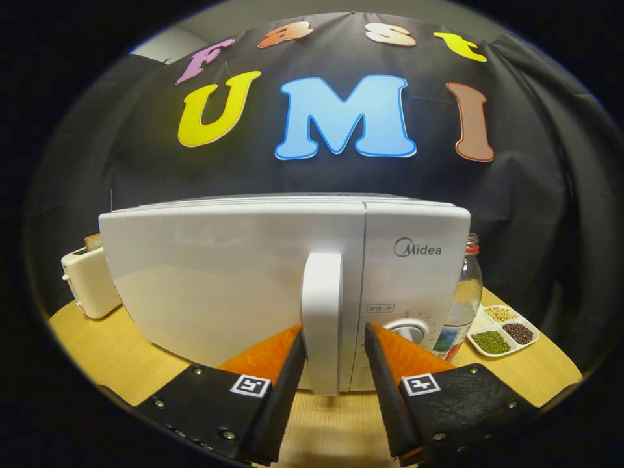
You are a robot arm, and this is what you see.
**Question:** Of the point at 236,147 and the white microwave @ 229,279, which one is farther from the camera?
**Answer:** point at 236,147

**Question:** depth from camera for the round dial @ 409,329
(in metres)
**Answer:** 0.122

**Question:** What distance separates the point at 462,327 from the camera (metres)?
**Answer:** 0.144

